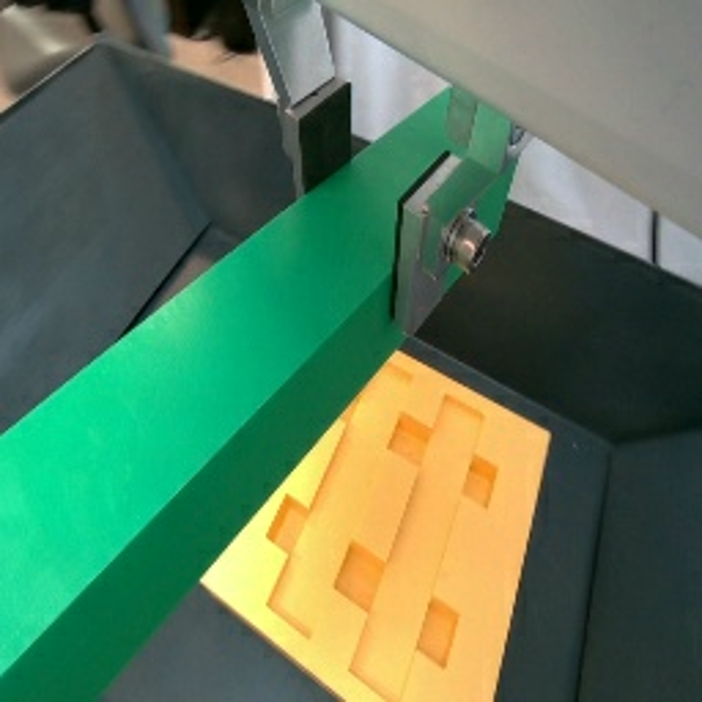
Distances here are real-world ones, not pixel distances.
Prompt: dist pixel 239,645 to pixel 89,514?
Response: 331mm.

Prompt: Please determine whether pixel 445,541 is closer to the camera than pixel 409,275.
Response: Nope.

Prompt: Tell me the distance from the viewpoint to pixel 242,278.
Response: 119mm.

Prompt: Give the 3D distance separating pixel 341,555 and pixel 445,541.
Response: 88mm.

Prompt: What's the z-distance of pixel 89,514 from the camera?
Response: 84mm.

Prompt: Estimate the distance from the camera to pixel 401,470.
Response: 379mm.

